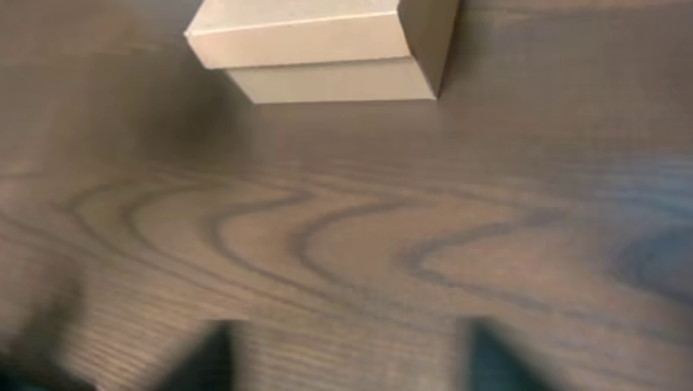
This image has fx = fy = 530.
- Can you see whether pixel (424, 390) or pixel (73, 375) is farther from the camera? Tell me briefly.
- That's pixel (73, 375).
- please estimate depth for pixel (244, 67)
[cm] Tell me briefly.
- Around 46.2 cm.
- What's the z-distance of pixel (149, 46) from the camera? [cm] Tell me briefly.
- Looks like 66.0 cm.
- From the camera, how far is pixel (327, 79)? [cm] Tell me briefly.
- That's 44.8 cm.
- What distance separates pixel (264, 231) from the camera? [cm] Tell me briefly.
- Its depth is about 44.6 cm.
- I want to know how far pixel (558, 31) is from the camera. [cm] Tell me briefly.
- 41.5 cm or so.
